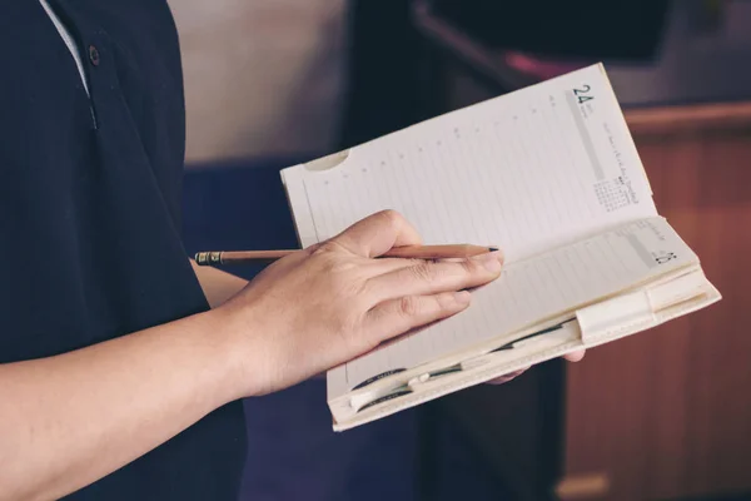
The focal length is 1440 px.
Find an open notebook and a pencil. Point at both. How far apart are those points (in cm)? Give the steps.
Open notebook: at (518, 207), depth ≈ 87.9 cm
Pencil: at (391, 254), depth ≈ 82.7 cm
Offset across the image ≈ 8.4 cm
Depth offset = 87.9 − 82.7 = 5.2 cm
Total distance = √(offset across the image² + depth offset²) = √(8.4² + 5.2²) = 9.9 cm
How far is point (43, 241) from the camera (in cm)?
72.5
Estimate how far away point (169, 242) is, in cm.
80.2
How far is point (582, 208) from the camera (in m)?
0.867
